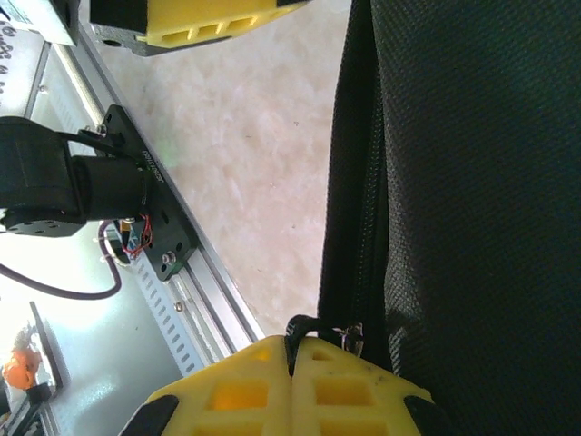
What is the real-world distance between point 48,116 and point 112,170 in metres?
0.288

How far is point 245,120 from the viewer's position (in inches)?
11.24

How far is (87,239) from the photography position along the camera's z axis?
0.470m

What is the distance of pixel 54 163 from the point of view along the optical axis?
0.276 metres

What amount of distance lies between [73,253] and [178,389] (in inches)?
20.54

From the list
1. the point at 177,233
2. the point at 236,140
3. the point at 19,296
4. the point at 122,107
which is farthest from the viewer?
the point at 19,296

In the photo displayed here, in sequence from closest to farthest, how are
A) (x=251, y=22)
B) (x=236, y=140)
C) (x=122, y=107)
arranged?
(x=251, y=22) < (x=236, y=140) < (x=122, y=107)

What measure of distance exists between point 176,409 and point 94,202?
304 mm

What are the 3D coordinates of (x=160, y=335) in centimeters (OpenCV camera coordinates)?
(-14.0, 12.2, 38.2)

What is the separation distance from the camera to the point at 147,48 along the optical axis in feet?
0.407

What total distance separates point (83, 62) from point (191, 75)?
0.723 feet

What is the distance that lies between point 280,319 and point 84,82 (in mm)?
393

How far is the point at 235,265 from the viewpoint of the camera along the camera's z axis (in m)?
0.304

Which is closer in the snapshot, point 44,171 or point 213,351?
point 44,171

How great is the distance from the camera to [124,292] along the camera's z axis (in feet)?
1.379

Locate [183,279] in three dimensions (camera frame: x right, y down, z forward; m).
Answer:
(-0.105, 0.057, 0.352)

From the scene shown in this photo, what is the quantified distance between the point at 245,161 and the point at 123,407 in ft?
1.188

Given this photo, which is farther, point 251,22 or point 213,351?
point 213,351

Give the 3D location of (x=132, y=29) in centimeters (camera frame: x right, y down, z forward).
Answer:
(-4.9, -6.0, 11.0)

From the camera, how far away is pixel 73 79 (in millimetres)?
459

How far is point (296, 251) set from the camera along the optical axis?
264 millimetres

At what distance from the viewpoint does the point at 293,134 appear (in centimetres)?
25.8

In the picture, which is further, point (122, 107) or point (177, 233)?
point (122, 107)
